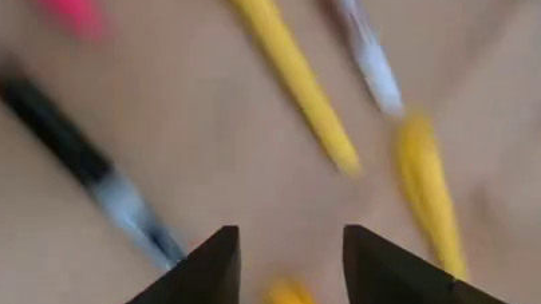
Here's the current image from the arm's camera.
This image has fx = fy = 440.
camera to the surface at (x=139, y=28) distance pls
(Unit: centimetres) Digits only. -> 13.3
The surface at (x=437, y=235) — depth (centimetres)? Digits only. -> 19.9
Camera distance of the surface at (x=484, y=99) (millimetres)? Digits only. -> 204
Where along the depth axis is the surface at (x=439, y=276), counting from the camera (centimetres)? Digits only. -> 7.5
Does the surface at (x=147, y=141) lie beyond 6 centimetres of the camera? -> yep
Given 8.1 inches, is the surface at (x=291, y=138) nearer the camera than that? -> yep
